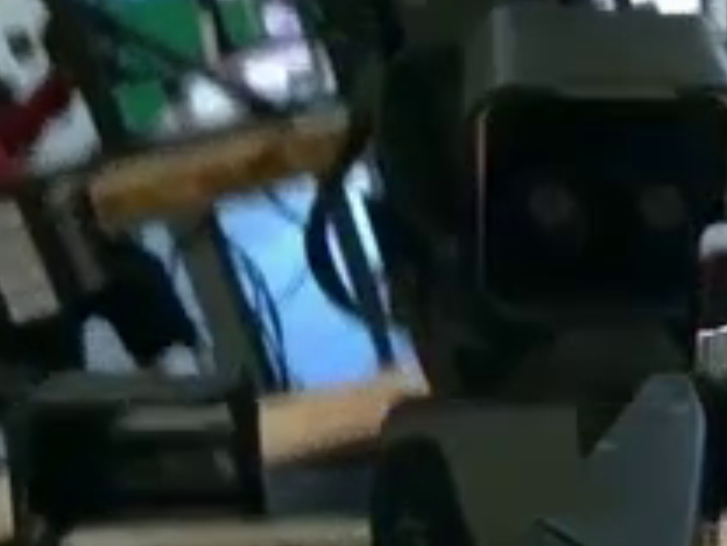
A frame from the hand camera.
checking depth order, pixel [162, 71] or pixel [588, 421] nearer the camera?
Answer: pixel [588, 421]
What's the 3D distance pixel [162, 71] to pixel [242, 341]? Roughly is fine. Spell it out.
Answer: eighteen inches
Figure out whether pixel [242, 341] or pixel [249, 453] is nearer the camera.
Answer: pixel [249, 453]
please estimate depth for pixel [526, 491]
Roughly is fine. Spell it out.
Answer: six inches
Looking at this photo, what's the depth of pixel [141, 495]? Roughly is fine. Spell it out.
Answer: seven inches
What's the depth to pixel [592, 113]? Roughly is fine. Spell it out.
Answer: seven inches
